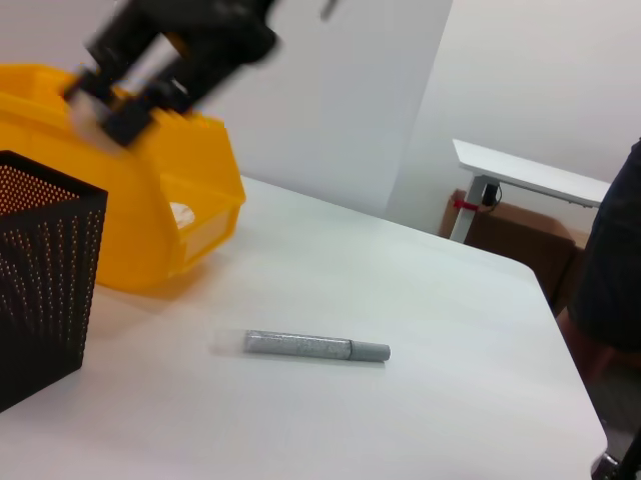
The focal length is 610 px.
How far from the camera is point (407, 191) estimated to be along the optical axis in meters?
2.87

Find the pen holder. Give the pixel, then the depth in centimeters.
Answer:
(40, 290), 29.7 centimeters

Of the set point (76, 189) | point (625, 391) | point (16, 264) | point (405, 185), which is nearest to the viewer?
point (16, 264)

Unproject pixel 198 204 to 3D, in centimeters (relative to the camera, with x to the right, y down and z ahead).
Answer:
(-10.0, -3.3, 53.0)

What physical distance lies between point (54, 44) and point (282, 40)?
0.28 meters

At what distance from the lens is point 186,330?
421mm

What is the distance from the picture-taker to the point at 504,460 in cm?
37.7

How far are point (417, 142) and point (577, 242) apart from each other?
80.5cm

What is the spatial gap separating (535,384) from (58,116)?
1.310 ft

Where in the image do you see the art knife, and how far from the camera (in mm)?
(315,346), 427 mm

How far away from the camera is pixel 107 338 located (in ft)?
1.27

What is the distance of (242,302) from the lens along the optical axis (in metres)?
0.48

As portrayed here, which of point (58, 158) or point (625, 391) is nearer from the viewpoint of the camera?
point (58, 158)

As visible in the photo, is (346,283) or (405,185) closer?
(346,283)

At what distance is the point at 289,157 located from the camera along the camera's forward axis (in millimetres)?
850

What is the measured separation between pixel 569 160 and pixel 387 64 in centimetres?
219.8

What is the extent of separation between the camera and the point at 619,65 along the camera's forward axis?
8.461 feet

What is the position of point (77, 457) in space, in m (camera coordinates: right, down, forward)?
(-0.111, 0.102, 0.291)

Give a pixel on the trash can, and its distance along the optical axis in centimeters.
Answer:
(130, 190), 41.0 centimeters

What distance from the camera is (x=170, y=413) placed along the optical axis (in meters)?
0.34
